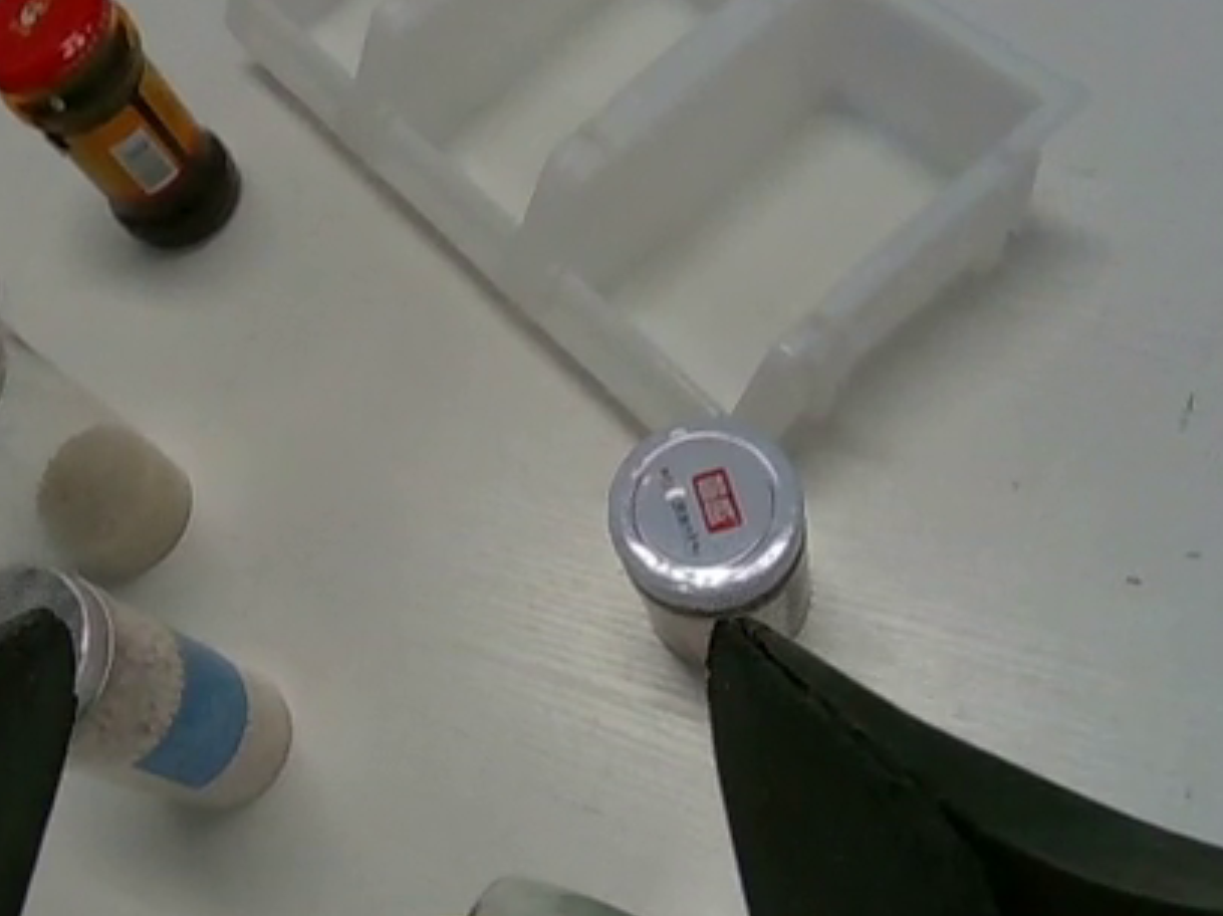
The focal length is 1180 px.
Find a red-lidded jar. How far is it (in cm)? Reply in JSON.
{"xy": [55, 40], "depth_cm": 48.3}
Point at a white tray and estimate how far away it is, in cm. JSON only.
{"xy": [703, 140], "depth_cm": 47.7}
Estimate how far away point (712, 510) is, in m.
0.371
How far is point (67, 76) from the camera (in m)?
0.486
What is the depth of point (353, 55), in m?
0.610
